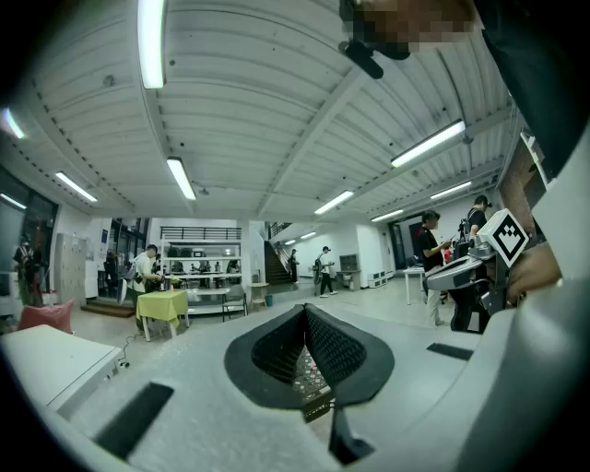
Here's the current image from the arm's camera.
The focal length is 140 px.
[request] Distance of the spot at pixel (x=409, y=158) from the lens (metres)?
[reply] around 1.570 m
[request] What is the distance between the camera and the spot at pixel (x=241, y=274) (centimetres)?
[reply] around 334.1 cm
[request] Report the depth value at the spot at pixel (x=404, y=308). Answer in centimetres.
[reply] around 227.8 cm
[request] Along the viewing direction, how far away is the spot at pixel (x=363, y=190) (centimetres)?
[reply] around 316.0 cm
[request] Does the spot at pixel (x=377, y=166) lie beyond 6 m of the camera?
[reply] no
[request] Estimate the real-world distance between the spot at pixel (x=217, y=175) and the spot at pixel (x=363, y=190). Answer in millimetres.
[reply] around 3239 mm
